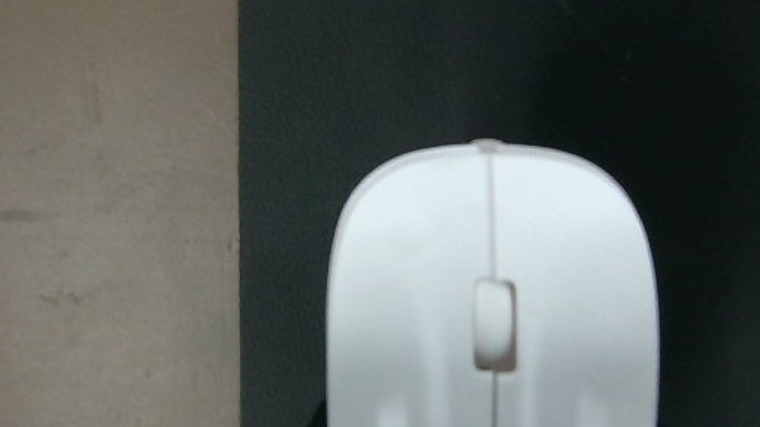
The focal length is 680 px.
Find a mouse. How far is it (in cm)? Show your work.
Pixel: (492, 317)
Opposite edges: (327, 337), (657, 337)
Span in the image = 657 - 327 = 330 px
Actual span ≈ 5.5 cm
Distance = focal length × actual span / span in the image = 680 × 5.5 / 330 = 11.3 cm
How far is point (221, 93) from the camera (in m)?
0.18
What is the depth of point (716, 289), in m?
0.19
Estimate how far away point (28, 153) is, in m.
0.19
